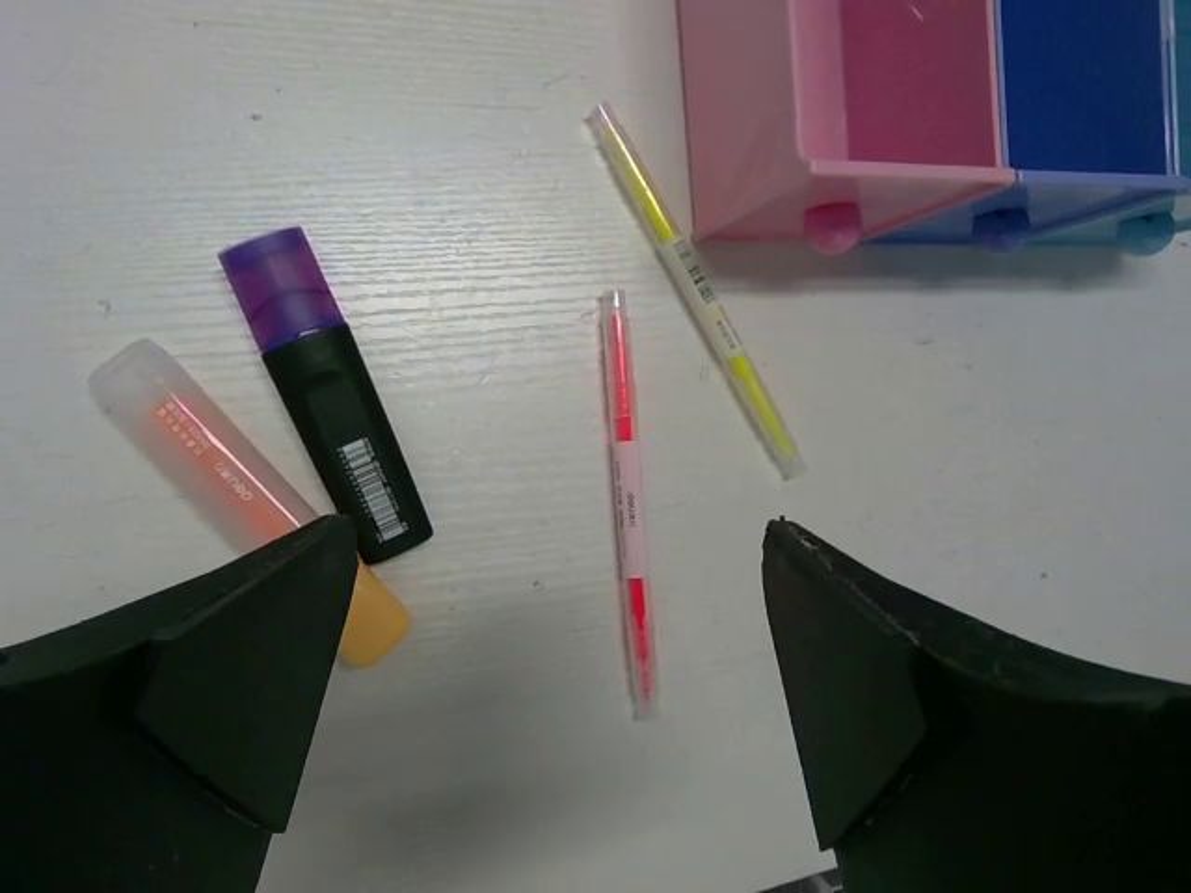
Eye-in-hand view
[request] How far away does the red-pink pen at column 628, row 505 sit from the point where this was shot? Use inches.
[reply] Approximately 10.4 in
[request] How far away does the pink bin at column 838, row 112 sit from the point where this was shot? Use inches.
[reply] Approximately 11.3 in
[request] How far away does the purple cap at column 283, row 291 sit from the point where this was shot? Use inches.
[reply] Approximately 8.5 in
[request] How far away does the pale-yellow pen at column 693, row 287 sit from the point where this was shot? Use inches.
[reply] Approximately 10.5 in
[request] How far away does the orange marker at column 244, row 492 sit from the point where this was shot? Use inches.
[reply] Approximately 8.6 in
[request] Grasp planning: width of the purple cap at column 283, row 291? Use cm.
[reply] Approximately 2.5 cm
